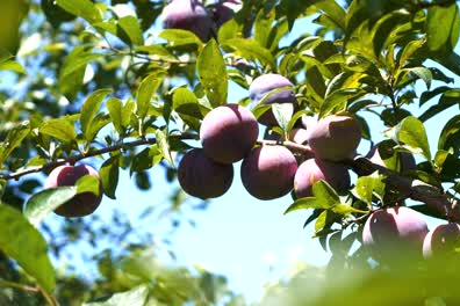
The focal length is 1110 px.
The overall length of the green leaf at (213,73) works out to 2.1 inches.
The longest measurement of the plum cluster at (268,159) is around 5.8 inches.
The range from the camera to the small unripe plum at (395,233) is 33.2 inches.
The true width of the small unripe plum at (395,233) is 2.0 inches.
Edge to edge, the green leaf at (213,73) spans 0.9 inches.
